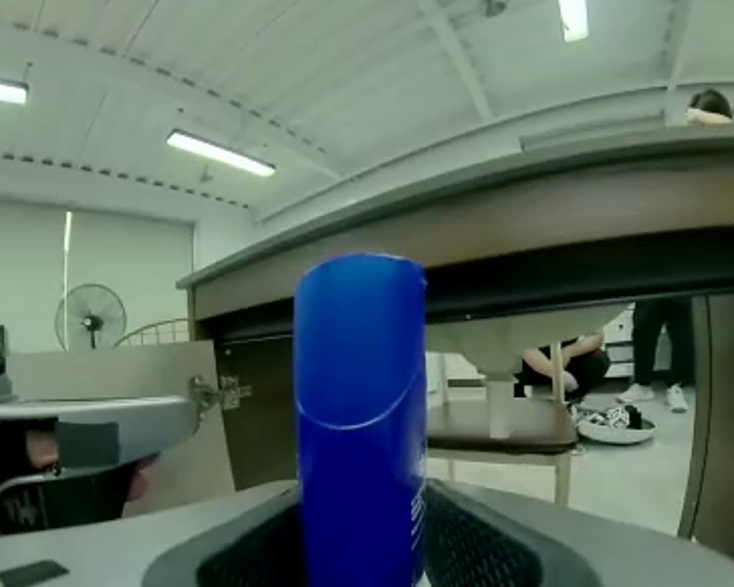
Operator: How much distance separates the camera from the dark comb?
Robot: I'd need a view that shows the dark comb, and this one doesn't.
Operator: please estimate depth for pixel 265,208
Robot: Pixel 265,208 sits about 15.6 feet away.
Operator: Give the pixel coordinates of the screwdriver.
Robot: I'd need a view that shows the screwdriver, and this one doesn't.
